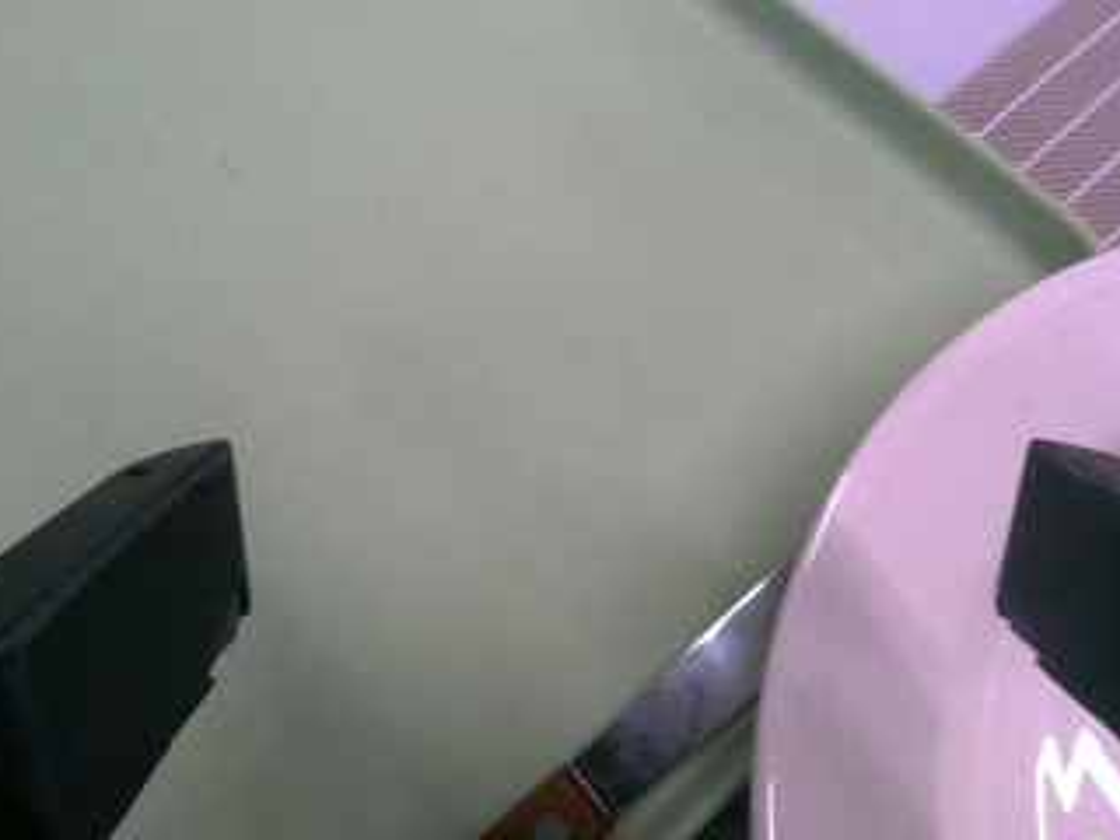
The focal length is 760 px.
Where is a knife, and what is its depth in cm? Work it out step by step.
Position in the image: (701, 691)
Endpoints: (634, 700), (683, 754)
Span in the image = sqrt((683 - 634)^2 + (754 - 700)^2) = 73 px
Actual span: about 1.3 cm
Distance from the camera = focal length * actual span / span in the image = 760 * 1.3 / 73 = 13.5 cm
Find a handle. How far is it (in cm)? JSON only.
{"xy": [558, 799], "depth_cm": 13.9}
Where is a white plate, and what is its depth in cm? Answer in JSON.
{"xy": [922, 743], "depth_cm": 12.5}
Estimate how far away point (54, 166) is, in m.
0.193
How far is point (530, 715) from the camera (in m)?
0.152
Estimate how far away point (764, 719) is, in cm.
12.1
